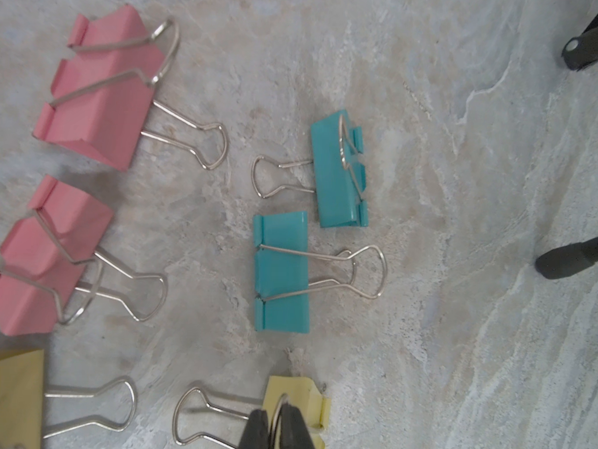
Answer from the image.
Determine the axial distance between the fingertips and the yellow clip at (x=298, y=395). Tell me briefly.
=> Close to 0.035 meters.
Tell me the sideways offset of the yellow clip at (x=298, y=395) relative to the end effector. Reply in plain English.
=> 0.011 meters to the right to line up with the yellow clip at (x=298, y=395).
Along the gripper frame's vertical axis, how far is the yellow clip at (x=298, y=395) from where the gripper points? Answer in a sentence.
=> The up/down offset of the yellow clip at (x=298, y=395) from the tool axis, in the end effector's frame, is 0.031 meters down.
